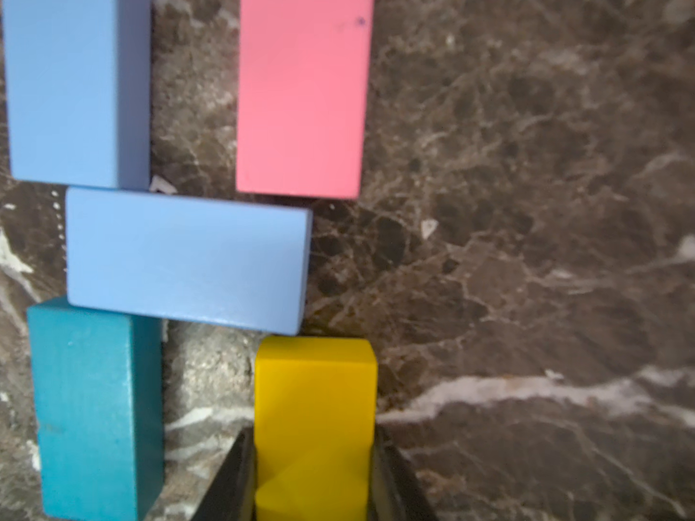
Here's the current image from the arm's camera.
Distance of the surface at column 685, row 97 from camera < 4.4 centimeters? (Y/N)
N
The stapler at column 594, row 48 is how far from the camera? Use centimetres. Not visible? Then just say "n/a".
n/a
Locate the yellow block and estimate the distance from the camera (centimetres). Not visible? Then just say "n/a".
column 315, row 386, 8 centimeters
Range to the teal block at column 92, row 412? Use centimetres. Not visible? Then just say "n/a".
8 centimeters
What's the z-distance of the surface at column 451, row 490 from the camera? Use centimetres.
10 centimeters
